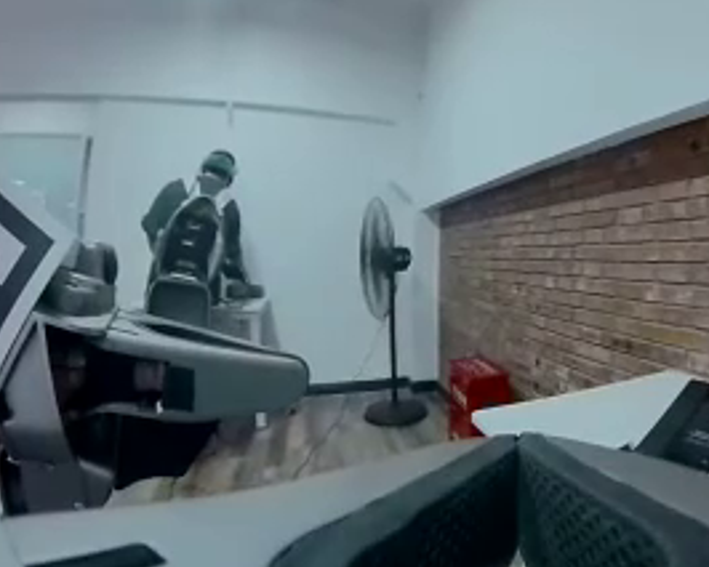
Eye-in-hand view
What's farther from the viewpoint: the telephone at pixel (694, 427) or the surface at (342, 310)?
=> The surface at (342, 310)
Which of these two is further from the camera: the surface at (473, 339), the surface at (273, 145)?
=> The surface at (273, 145)
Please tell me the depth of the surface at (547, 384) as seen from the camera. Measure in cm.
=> 156 cm
